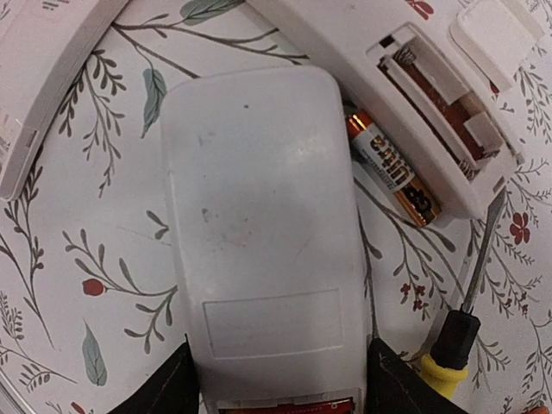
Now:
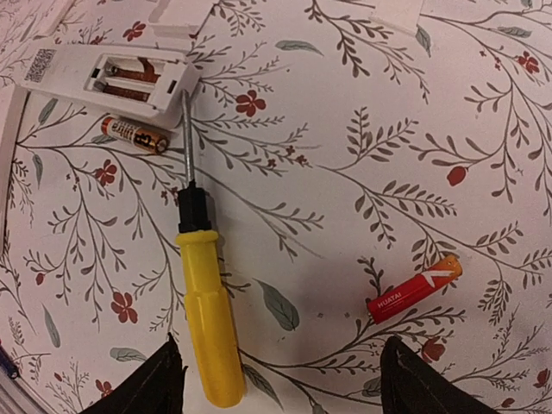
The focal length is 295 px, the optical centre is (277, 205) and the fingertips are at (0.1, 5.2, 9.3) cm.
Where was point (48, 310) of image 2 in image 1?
[96, 338]
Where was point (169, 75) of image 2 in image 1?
[501, 166]
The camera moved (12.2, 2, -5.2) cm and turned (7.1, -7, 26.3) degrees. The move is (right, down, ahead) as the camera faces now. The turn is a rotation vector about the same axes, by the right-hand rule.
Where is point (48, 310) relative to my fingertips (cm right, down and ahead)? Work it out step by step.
Match in image 1: (96, 338)
Lens distortion: too large to triangulate
Depth by eye: about 14.4 cm
Right of the camera: about -15.0 cm
Down from the camera: about 6.9 cm
From the fingertips = (right, down, depth) - fingertips = (-15.0, 6.9, 14.4) - (0.1, 5.2, 9.3) = (-15.1, 1.7, 5.1) cm
Is that point where the fingertips would close? no
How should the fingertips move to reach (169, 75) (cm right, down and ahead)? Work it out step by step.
Match in image 1: (501, 166)
Lens distortion: too large to triangulate
Depth by eye: about 12.2 cm
Right of the camera: about -5.0 cm
Down from the camera: about -6.0 cm
From the fingertips = (right, down, depth) - fingertips = (-5.0, -6.0, 12.2) - (0.1, 5.2, 9.3) = (-5.1, -11.2, 2.9) cm
Is that point where the fingertips would close? no
